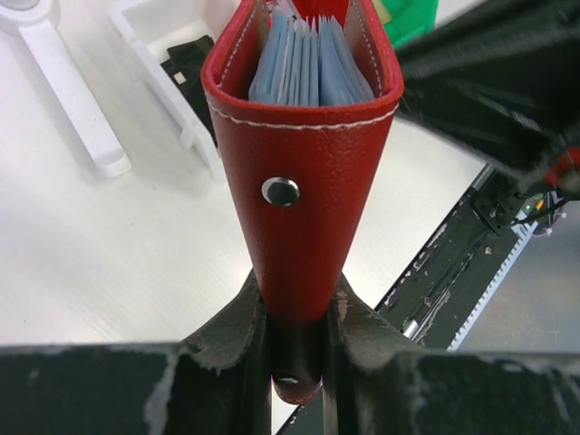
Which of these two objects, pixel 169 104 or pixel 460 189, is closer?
pixel 169 104

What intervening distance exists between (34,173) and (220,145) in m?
0.384

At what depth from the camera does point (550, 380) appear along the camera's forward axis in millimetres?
32

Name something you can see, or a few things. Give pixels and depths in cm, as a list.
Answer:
- holder (304, 181): 6.7 cm

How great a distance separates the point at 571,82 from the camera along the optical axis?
137 mm

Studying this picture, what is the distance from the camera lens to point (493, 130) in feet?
0.529

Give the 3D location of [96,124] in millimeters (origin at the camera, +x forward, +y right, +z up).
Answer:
(382, -186, 89)

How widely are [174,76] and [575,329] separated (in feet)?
2.262

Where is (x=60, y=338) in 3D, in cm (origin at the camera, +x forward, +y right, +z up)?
(36.8, -21.3, -11.2)

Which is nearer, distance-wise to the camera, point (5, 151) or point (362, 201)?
point (362, 201)

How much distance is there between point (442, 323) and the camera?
1.682 feet

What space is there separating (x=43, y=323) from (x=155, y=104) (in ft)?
0.788

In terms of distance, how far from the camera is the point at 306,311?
0.095 m

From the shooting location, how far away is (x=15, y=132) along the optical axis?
14.75 inches

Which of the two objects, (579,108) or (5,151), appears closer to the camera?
(579,108)

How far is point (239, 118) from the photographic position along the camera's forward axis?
0.061 meters

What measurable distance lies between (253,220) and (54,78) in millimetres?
389

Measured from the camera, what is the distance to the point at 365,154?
0.067 metres
